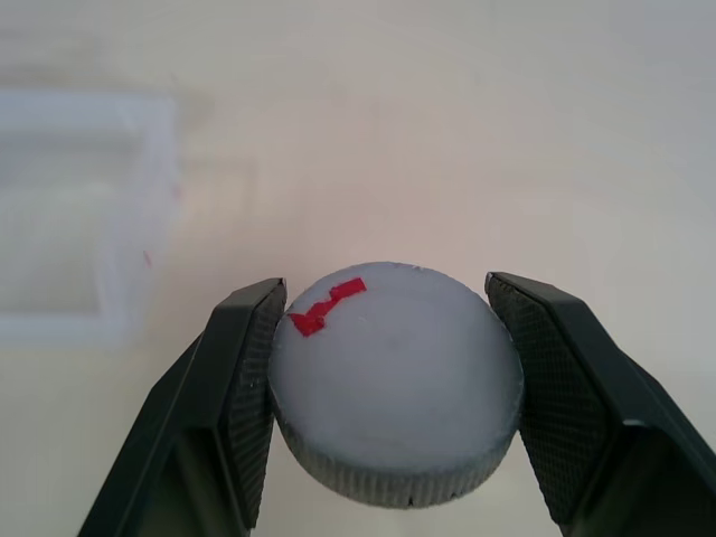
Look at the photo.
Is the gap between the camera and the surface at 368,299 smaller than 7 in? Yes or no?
yes
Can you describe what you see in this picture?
A round grey-white cap with ridged sides and a few red marks on top is held between two black gripper fingers above a pale surface, with a blurry white frame-like object at the left.
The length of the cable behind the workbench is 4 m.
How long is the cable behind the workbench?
The cable behind the workbench is 4 m long.
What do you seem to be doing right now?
I seem to be gripping a round, ridged cap, perhaps to move or turn it.
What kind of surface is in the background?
A plain, pale cream surface
